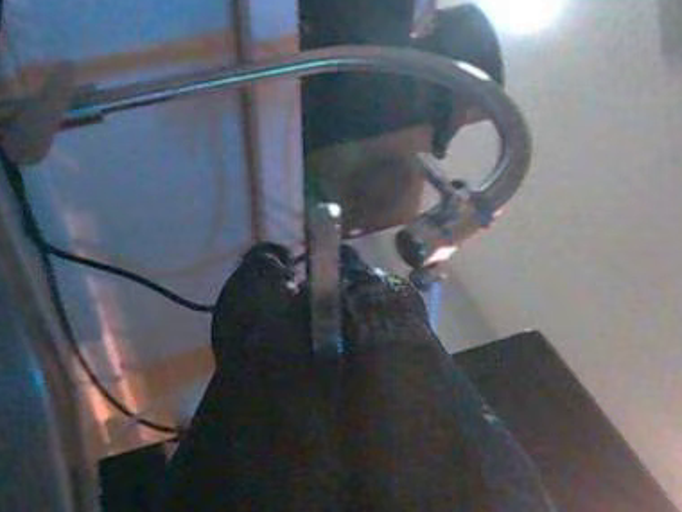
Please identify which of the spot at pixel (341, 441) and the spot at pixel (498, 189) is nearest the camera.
The spot at pixel (341, 441)
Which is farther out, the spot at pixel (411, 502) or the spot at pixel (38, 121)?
The spot at pixel (38, 121)
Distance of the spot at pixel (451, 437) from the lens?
68 mm
